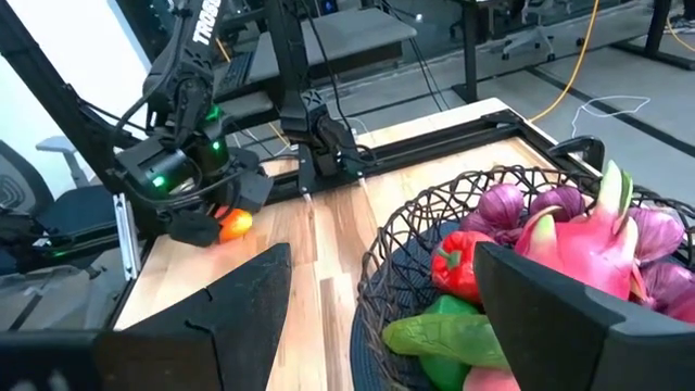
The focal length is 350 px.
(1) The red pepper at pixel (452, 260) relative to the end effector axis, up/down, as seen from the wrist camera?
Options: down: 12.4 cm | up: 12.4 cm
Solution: down: 12.4 cm
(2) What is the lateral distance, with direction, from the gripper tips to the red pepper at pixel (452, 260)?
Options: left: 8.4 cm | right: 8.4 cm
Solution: right: 8.4 cm
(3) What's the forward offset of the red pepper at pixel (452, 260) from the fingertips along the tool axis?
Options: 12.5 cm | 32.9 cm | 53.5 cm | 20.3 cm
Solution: 20.3 cm
